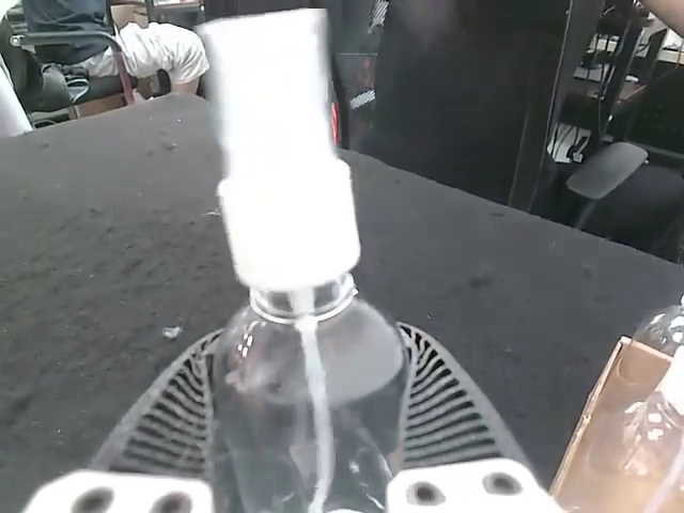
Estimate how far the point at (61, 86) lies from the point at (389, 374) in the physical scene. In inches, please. roughly 49.5 inches
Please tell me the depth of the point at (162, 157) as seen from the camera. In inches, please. Around 19.9 inches.
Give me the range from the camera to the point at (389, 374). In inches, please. 4.1 inches.
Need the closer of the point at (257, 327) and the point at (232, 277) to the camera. The point at (257, 327) sits closer.
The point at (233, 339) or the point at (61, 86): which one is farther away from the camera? The point at (61, 86) is more distant.
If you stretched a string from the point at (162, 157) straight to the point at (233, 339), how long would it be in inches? Roughly 17.5 inches in a straight line.
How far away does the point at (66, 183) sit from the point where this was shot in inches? The point at (66, 183) sits about 18.3 inches away.
